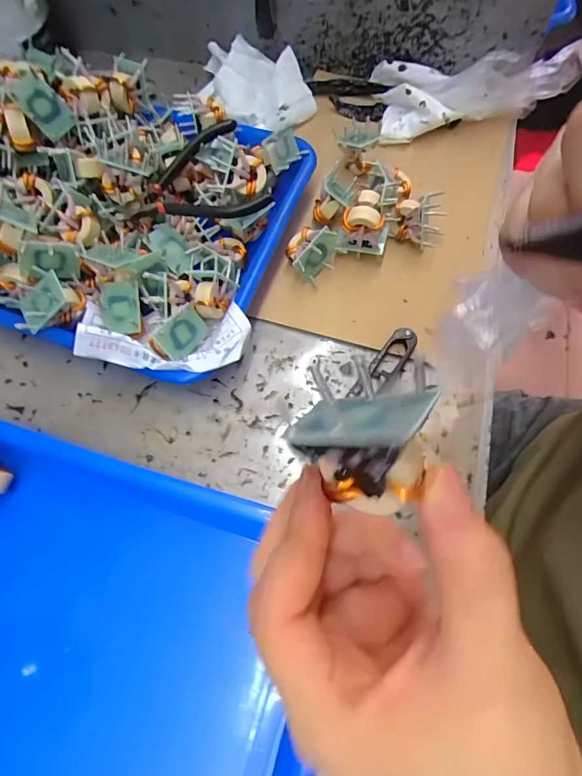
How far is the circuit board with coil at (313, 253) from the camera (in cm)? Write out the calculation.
Edges: (335, 231), (296, 271)
Real size across the line of sight ≈ 4.5 cm
Size in the image = √((335 - 296)² + (271 - 231)²) = 56 px
Focal length ≈ 430 px
Depth = focal length · real size / size in the image = 430 · 4.5 / 56 = 34.6 cm
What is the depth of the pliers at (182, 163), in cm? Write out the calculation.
Edges: (145, 203), (269, 203)
Real size across the line of sight ≈ 9.5 cm
Size in the image = 269 - 145 = 124 px
Depth = focal length · real size / size in the image = 430 · 9.5 / 124 = 32.9 cm
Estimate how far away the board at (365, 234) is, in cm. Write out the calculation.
Edges: (338, 231), (387, 231)
Real size across the line of sight ≈ 4.0 cm
Size in the image = 387 - 338 = 49 px
Depth = focal length · real size / size in the image = 430 · 4.0 / 49 = 35.1 cm
